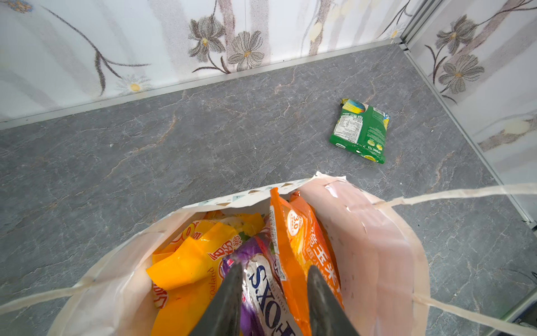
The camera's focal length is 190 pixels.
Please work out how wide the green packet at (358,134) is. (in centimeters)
12.2cm

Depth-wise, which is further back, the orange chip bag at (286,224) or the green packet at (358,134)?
The green packet

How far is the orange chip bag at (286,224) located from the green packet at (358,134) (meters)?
0.403m

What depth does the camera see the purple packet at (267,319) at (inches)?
5.9in

